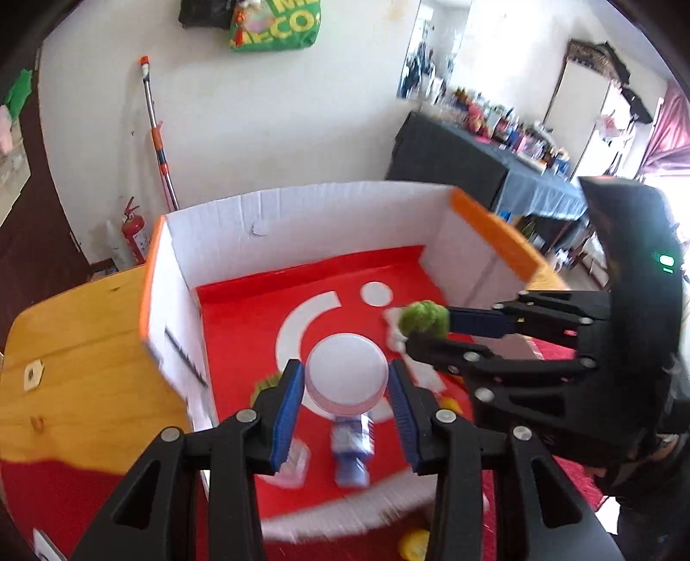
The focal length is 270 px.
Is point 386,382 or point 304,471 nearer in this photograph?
point 386,382

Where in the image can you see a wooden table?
[86, 345]

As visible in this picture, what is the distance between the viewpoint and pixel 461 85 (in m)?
0.955

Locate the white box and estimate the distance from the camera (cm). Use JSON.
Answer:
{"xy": [302, 212], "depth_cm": 21.4}

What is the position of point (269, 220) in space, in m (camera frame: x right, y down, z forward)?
(-0.063, -0.066, 0.207)

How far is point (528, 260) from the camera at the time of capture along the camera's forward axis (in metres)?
0.184

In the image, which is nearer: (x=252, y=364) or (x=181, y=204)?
(x=252, y=364)

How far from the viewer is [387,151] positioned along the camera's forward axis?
4.049 feet

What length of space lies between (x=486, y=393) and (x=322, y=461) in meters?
0.131

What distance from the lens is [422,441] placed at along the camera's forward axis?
67mm

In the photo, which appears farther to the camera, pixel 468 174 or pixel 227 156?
pixel 227 156

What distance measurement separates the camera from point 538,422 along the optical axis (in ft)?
0.230

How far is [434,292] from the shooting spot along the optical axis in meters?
0.292

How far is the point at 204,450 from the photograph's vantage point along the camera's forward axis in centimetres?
6.2

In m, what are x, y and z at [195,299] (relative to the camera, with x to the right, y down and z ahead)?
(-0.142, -0.001, 0.220)

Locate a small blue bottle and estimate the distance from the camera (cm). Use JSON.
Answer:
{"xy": [352, 453], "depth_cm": 15.1}

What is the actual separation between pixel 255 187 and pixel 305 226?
112.5 centimetres

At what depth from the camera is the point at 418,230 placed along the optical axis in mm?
278

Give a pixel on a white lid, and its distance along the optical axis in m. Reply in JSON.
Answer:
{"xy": [346, 371], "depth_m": 0.115}

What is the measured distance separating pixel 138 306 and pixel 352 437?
0.257 m

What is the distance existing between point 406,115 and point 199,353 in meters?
1.386

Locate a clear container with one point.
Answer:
(293, 466)
